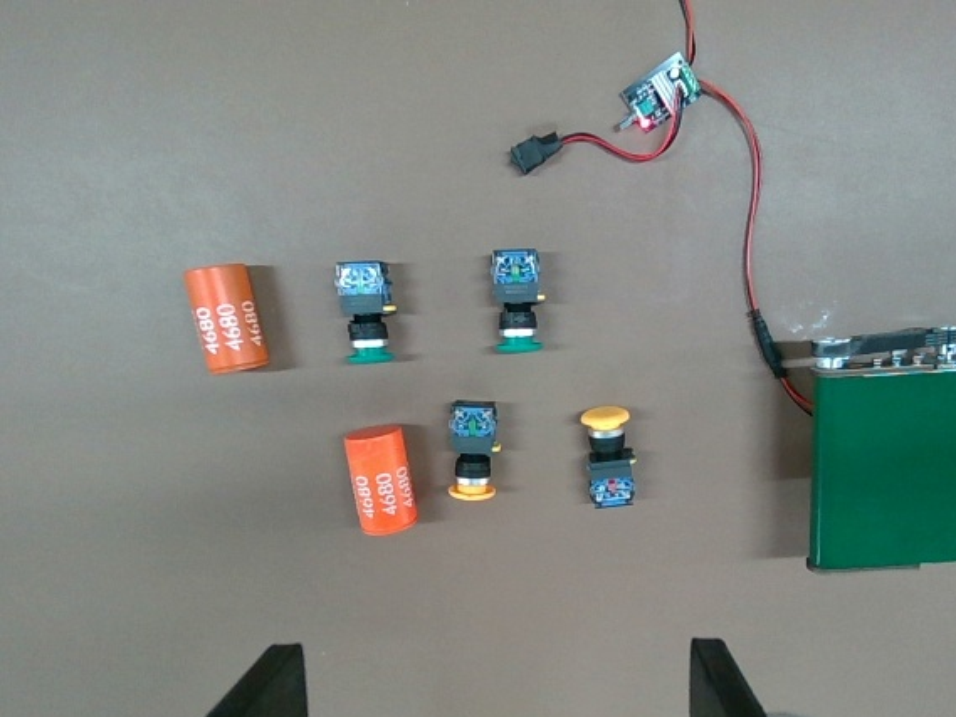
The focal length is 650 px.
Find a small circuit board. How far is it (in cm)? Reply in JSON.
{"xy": [651, 96], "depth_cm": 47.8}
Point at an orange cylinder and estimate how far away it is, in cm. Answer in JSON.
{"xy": [219, 289], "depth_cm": 48.2}
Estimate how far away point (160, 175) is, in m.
0.501
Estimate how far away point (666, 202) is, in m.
0.503
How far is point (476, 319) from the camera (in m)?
0.526
